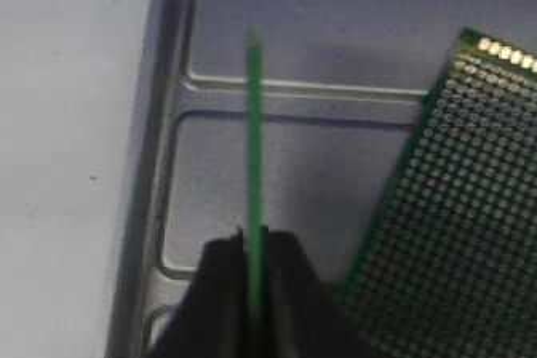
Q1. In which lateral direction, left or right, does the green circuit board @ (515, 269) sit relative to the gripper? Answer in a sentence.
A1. From the hand's current position, the green circuit board @ (515, 269) is to the right.

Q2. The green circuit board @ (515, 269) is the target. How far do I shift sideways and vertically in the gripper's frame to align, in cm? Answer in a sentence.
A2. It's 5.5 cm right and 2.5 cm down in the gripper's frame.

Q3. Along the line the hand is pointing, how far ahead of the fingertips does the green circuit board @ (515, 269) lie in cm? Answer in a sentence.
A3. The approach depth from the fingertips to the green circuit board @ (515, 269) is about 4.5 cm.

